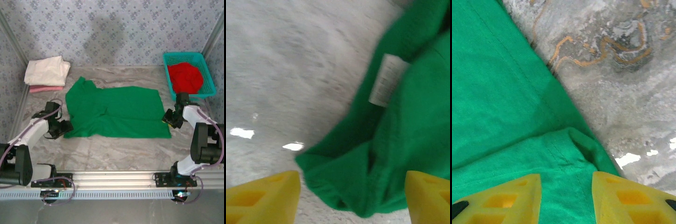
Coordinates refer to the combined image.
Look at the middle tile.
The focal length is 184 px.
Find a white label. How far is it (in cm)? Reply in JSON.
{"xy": [387, 79], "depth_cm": 10.8}
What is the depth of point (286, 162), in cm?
12.0
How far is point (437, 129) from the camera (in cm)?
11.7
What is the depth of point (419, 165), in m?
0.111
